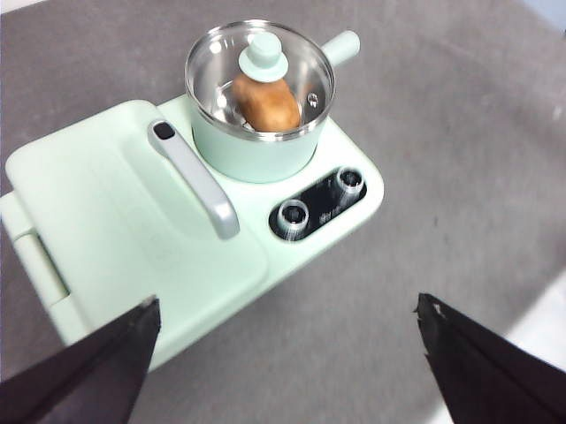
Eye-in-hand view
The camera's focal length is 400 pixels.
- Estimate the left/right move needed to align the gripper with the potato.
- left: 0.023 m
- Is the lid @ (266, 50) less than 0.16 m from the gripper's fingertips?
- no
- In the picture from the camera on the wrist, what's the up/down difference between the potato and the gripper's direction line?
- up: 0.031 m
